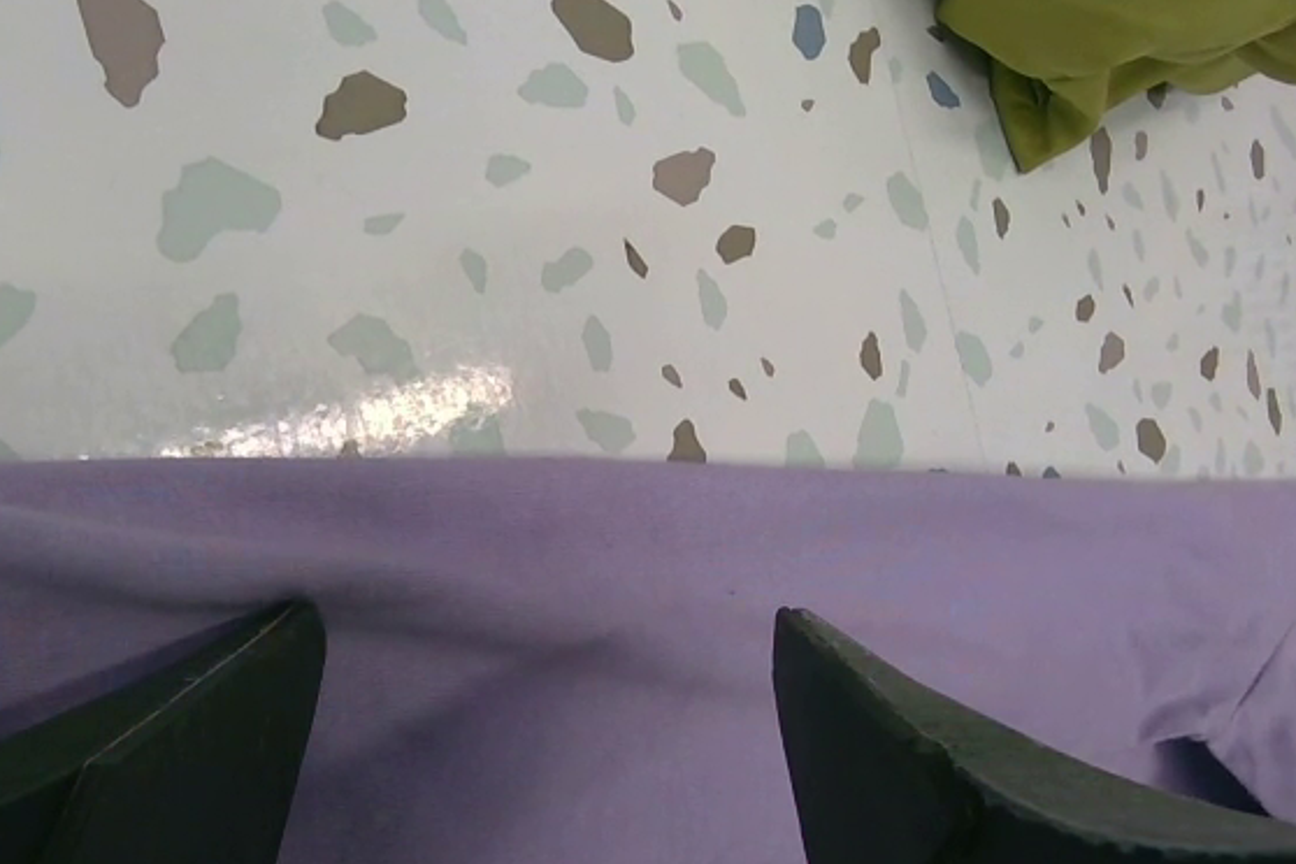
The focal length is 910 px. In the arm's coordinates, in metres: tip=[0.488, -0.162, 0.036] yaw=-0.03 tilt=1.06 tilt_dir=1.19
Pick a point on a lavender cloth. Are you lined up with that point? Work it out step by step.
Lavender cloth: pixel (544, 816)
Spot straight below the gripper: (489, 621)
Offset right in the image ≈ 0.014 m
Offset up in the image ≈ -0.037 m
Image right, in the arm's axes = (cos(yaw), sin(yaw)) = (cos(-0.03), sin(-0.03)) = (1.000, -0.030)
Image up, in the arm's axes = (-sin(yaw), cos(yaw)) = (0.030, 1.000)
Move = offset right * image right + offset up * image up = 0.014 * (1.000, -0.030) + (-0.037) * (0.030, 1.000) = (0.013, -0.037) m
New position = tip + move = (0.488, -0.162) + (0.013, -0.037) = (0.501, -0.199) m
Distance to move = sqrt(0.013^2 + (-0.037)^2) = 0.039 m
Lined up (within 0.02 m)? 0.039 >= 0.02, so no
